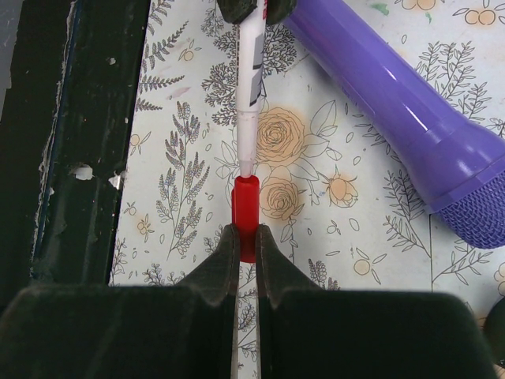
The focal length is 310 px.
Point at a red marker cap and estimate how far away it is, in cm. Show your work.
Position in the image: (246, 191)
Edge pixels: (232, 219), (258, 219)
Size in pixels = 258 - 232 = 26 px
Physical size ≈ 1.2 cm
Depth = focal length × physical size / size in pixels = 310 × 1.2 / 26 = 14.3 cm
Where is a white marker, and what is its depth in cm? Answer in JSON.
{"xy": [251, 29], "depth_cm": 10.5}
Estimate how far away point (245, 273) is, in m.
0.199
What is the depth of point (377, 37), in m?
0.169
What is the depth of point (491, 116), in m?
0.179
